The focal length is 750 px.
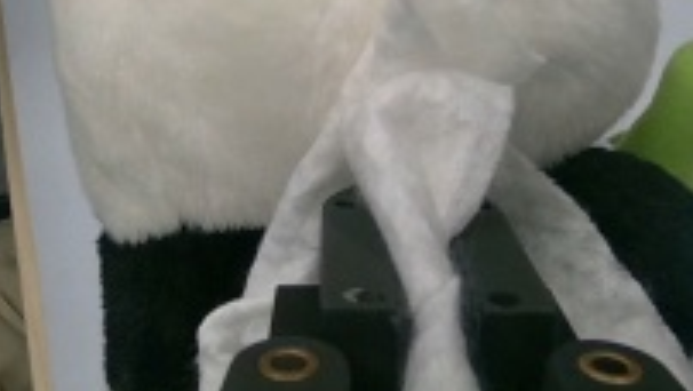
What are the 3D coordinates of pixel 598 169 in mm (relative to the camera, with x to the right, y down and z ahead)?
(48, -5, 142)

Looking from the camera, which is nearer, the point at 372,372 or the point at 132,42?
the point at 372,372

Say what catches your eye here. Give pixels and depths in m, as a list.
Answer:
- white wipe (427, 204): 0.095 m

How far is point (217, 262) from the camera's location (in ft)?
0.484

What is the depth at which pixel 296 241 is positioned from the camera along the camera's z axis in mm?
110

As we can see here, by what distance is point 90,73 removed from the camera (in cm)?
14.7

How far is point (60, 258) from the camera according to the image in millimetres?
290

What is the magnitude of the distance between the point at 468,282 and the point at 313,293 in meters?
0.018

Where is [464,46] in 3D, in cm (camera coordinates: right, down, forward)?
(1.8, -2.2, 11.2)

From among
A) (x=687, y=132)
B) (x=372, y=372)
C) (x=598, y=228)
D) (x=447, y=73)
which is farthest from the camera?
(x=687, y=132)

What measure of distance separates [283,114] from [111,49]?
0.037 m

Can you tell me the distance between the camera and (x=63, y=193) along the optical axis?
0.306m

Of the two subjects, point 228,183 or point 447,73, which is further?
point 228,183

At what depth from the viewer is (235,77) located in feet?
0.450

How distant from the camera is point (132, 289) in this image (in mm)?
148

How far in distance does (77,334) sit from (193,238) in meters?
0.146

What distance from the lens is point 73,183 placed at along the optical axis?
308 millimetres
